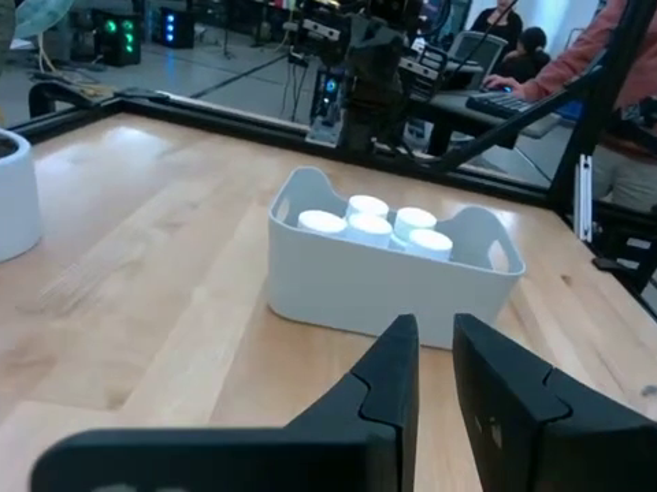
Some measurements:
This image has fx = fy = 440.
Along the gripper's pointing direction, the basket at <346, 284> lies ahead of the fingertips by 20.1 cm.
From the fingertips, the distance to the white cap at <322, 223> comes to 23.6 cm.
Seen from the wrist camera, the basket at <346, 284> is offset from the fingertips by 4.3 cm to the left.
